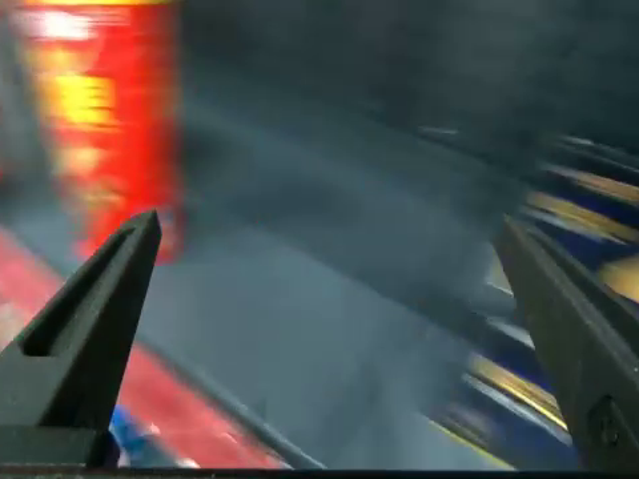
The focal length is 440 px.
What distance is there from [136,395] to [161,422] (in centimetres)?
2.3

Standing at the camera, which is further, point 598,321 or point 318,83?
point 318,83

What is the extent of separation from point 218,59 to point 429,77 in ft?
0.898

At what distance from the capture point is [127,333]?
0.311 feet

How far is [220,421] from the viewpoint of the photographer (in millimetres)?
237

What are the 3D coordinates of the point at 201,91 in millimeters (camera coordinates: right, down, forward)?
(-146, -184, 531)

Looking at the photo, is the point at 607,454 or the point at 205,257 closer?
the point at 607,454

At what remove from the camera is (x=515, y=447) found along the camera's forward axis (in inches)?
8.90

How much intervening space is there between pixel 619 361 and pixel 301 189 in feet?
1.159

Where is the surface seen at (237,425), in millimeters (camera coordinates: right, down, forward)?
(-45, 101, 235)

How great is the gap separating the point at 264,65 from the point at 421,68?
7.60 inches

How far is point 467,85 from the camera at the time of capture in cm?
41.3

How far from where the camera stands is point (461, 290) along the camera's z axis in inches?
13.64

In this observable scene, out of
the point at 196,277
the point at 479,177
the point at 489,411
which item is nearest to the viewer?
the point at 489,411

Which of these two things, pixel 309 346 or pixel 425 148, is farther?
pixel 425 148

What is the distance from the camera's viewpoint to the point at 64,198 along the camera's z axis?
351 mm

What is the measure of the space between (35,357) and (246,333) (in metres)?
0.212

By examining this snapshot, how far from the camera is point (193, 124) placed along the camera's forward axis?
482 mm

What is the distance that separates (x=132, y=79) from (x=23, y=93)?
33.1cm

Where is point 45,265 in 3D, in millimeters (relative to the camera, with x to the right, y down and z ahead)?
(-198, 19, 303)

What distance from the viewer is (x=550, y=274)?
98 millimetres

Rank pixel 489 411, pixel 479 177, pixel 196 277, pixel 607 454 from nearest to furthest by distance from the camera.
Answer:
1. pixel 607 454
2. pixel 489 411
3. pixel 196 277
4. pixel 479 177

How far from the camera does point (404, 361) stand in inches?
11.21
